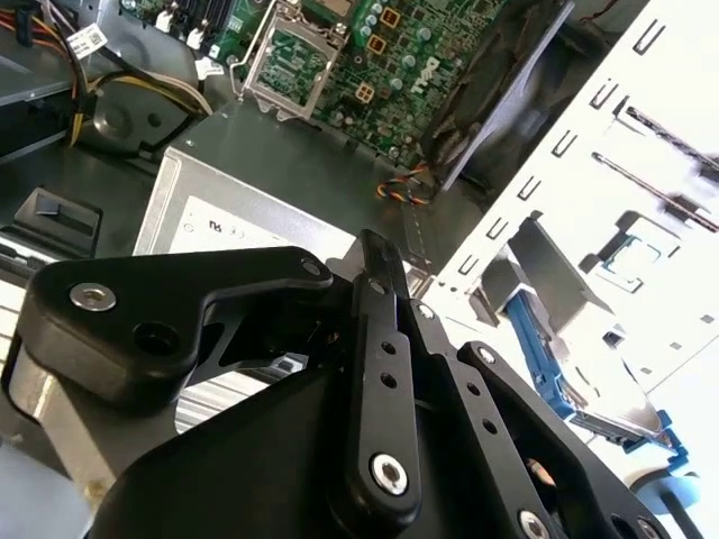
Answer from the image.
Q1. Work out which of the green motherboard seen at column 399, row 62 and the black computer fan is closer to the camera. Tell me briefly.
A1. Looks like the black computer fan.

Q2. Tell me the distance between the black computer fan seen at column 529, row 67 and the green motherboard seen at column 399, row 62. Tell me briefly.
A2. Around 14.9 centimeters, point to point.

